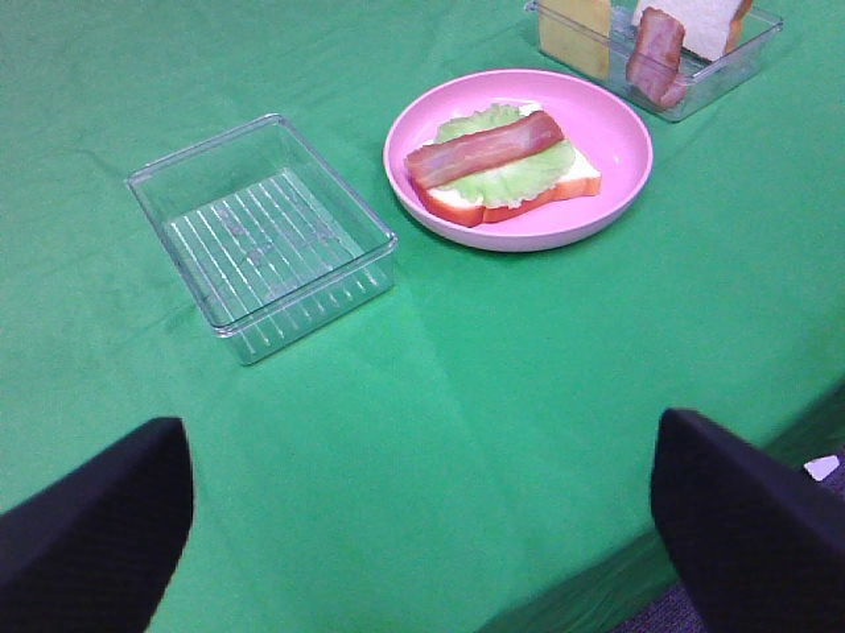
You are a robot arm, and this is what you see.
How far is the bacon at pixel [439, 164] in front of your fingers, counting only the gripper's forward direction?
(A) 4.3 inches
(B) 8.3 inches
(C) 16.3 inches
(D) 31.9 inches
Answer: C
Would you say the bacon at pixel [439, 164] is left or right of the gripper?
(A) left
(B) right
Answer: B
